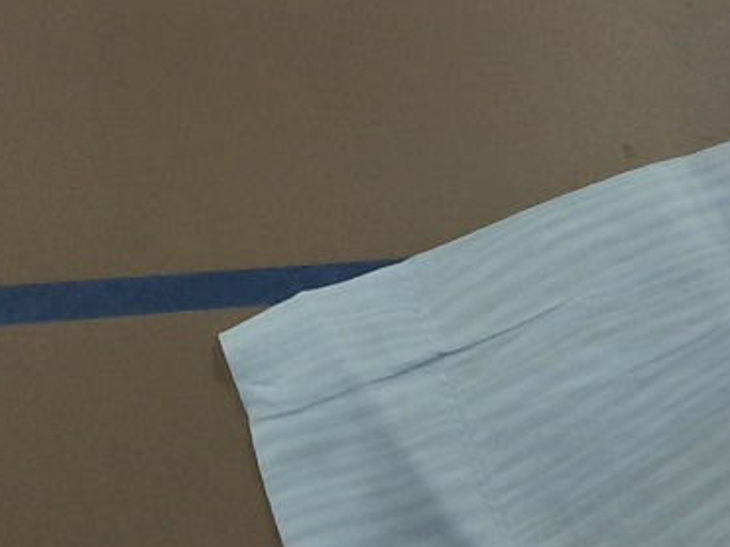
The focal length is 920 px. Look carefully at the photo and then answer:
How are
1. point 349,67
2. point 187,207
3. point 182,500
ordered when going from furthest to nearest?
point 349,67
point 187,207
point 182,500

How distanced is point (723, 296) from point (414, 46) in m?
0.109

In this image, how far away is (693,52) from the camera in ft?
0.879

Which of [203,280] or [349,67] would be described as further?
[349,67]

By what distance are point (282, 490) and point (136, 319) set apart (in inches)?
2.13

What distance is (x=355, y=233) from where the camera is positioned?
23.6cm

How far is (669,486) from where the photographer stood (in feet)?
0.708

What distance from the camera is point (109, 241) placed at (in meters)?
0.230

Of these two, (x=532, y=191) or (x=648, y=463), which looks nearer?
(x=648, y=463)

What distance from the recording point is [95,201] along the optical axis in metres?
0.233

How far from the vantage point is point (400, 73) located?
0.839ft

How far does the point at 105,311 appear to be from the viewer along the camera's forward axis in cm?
22.3

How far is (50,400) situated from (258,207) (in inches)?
2.69

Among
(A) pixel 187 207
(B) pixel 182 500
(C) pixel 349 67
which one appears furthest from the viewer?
(C) pixel 349 67

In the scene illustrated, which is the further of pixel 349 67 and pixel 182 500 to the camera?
pixel 349 67

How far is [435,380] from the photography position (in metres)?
0.221

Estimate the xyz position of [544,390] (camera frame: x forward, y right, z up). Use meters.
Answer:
(0.222, 0.043, -0.028)

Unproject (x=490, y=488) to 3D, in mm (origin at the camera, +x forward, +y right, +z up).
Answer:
(212, 29, -49)

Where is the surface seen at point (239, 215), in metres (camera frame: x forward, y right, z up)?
(0.235, -0.032, 0.015)

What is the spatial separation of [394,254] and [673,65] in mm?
105

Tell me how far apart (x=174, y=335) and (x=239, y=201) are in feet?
0.127

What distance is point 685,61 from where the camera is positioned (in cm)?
26.6

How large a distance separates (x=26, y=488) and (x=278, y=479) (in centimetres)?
5.5
